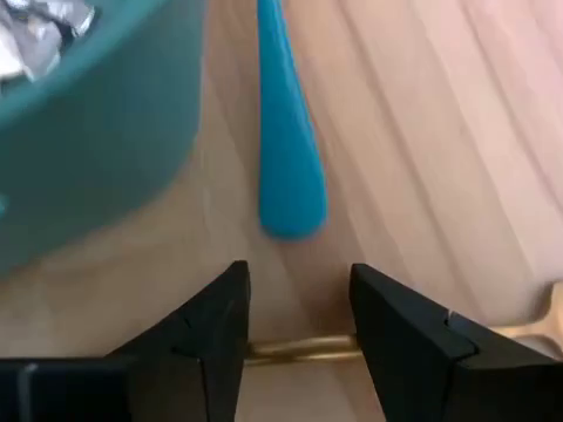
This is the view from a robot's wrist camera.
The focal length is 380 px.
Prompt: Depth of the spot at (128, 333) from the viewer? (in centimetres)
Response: 10.1 centimeters

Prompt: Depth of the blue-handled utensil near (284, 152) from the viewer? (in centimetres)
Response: 10.9 centimeters

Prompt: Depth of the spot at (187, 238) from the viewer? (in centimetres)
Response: 10.6 centimeters

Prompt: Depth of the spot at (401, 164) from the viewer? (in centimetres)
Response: 11.2 centimeters

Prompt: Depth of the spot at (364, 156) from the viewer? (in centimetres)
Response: 11.2 centimeters

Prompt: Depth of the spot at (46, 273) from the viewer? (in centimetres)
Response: 10.3 centimeters

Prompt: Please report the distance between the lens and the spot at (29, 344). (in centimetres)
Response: 9.9 centimeters

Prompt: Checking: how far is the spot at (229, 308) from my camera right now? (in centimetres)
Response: 7.5 centimeters

